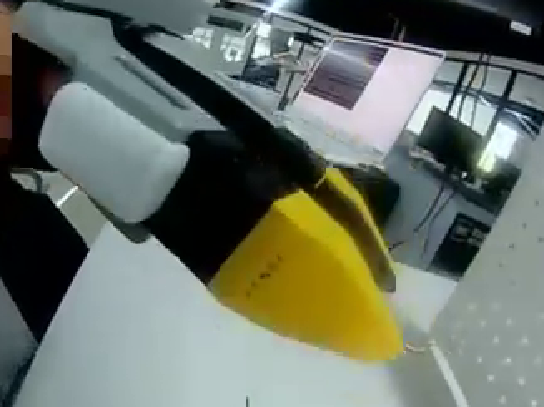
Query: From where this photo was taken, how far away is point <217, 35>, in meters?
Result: 5.145 m
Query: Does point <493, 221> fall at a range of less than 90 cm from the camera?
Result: no
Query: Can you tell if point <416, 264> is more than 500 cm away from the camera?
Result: no
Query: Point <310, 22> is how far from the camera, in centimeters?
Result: 523.3 cm
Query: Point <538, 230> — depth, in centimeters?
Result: 26.3 cm
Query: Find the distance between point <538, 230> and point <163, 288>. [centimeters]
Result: 35.7 cm
